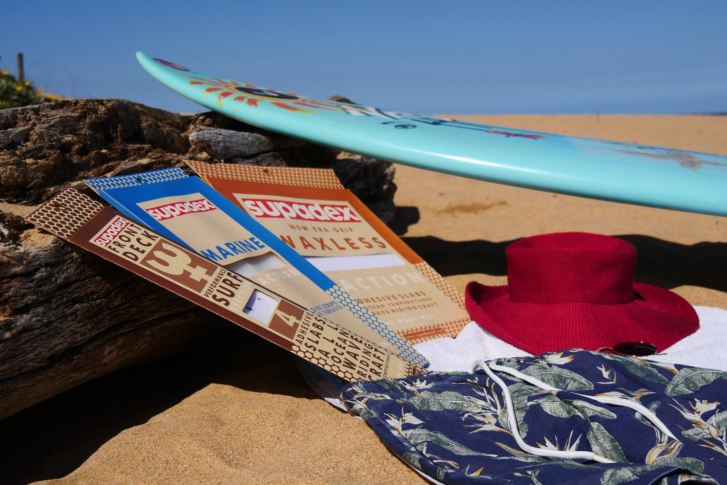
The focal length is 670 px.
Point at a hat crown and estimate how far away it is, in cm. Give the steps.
Location: (571, 269)
Edges: (508, 269), (633, 269)
Span in the image = 633 - 508 = 125 px
Actual span ≈ 16.8 cm
Depth = focal length * actual span / span in the image = 670 * 16.8 / 125 = 90.0 cm
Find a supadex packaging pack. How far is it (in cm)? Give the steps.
Location: (218, 288)
Edges: (43, 203), (418, 372)
Span in the image = sqrt((418 - 43)^2 + (372 - 203)^2) = 411 px
Actual span ≈ 46.4 cm
Depth = focal length * actual span / span in the image = 670 * 46.4 / 411 = 75.6 cm
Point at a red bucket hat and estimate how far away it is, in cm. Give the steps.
Location: (576, 298)
Edges: (467, 287), (694, 311)
Span in the image = sqrt((694 - 467)^2 + (311 - 287)^2) = 228 px
Actual span ≈ 30.6 cm
Depth = focal length * actual span / span in the image = 670 * 30.6 / 228 = 89.9 cm
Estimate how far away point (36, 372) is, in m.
0.712
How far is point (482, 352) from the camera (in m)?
0.895
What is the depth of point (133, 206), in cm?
81.2
